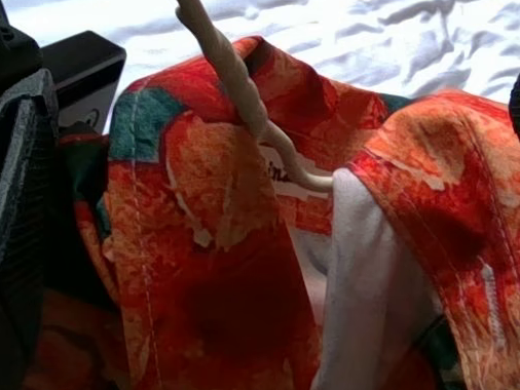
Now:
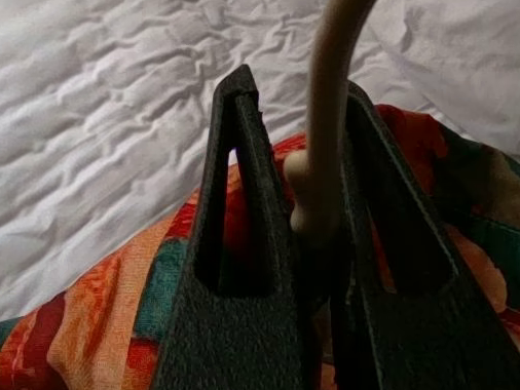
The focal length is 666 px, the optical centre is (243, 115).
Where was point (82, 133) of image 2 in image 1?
[304, 14]
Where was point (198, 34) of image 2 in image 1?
out of view
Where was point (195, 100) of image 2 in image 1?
[442, 17]
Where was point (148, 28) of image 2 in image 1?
out of view
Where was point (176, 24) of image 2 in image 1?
out of view
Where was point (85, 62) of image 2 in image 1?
out of view
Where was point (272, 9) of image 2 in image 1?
out of view
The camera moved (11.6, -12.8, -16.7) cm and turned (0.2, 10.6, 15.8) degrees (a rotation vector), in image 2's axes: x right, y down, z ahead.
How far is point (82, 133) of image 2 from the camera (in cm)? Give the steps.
Same point in image 1: (304, 14)
Lens distortion: small
With the camera's turn undone = (304, 14) rotated by (-0.2, -10.6, -15.8) degrees = (152, 20)
Shift in y = 20 - 133 = -113 px
Pixels from centre = 20 - 115 = -95 px
Depth = (focal length · move down - pixels from centre · move ahead) / shift = (666 · (-12.8) - (-95) · (-16.7)) / (-113) = (-8524.8 - 1586.5) / (-113) = -10111.3 / (-113) = 89.5 cm
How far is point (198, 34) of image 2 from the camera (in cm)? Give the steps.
Same point in image 1: out of view, so can't triangulate
Depth ≈ 102.9 cm
